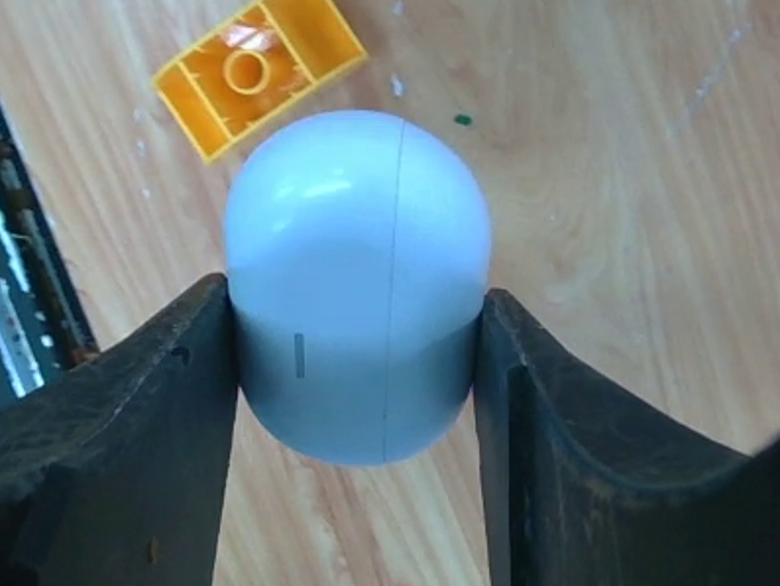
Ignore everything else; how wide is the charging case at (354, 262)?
1.5in
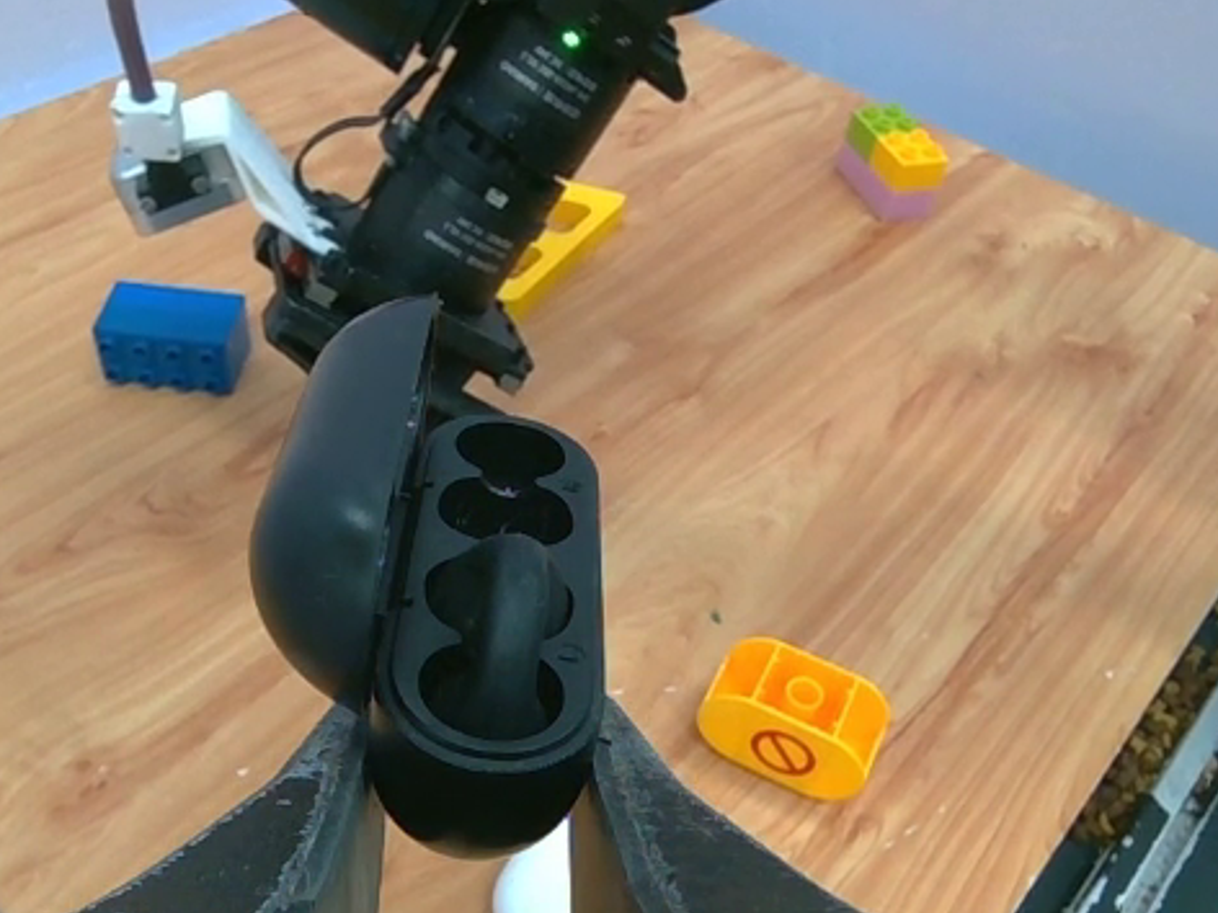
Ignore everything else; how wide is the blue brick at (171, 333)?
1.9in
